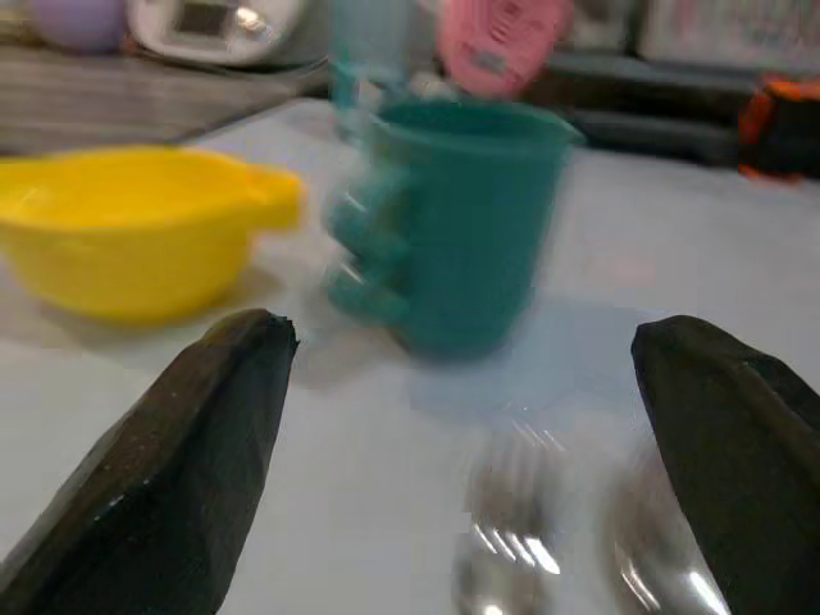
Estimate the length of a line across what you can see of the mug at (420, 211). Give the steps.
Real span ≈ 7.2 cm
Endpoints: (344, 186), (538, 251)
Span in pixels = √((538 - 344)² + (251 - 186)²) = 205 px
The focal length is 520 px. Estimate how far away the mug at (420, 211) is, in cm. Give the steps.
Distance from the camera = focal length × real span / span in pixels = 520 × 7.2 / 205 = 18.3 cm
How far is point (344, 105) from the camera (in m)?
0.48
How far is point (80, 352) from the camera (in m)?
0.20
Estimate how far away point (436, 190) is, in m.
0.17
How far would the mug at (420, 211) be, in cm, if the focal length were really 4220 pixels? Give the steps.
Distance from the camera = focal length × real span / span in pixels = 4220 × 7.2 / 205 = 148.2 cm
